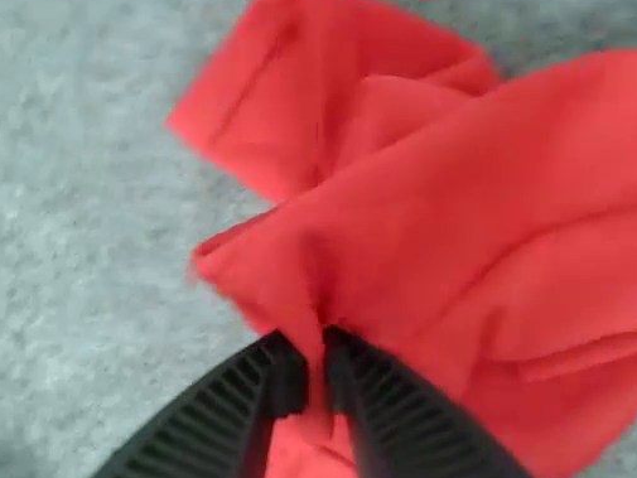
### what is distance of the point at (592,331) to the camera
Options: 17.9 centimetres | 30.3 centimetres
17.9 centimetres

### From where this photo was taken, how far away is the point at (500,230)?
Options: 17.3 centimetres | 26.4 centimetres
17.3 centimetres

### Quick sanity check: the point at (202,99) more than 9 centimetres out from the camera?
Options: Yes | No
Yes

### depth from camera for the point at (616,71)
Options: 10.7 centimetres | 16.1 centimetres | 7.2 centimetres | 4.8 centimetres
16.1 centimetres

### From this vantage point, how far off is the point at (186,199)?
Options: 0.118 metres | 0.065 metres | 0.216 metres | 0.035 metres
0.216 metres

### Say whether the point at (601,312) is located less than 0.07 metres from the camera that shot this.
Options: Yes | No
No

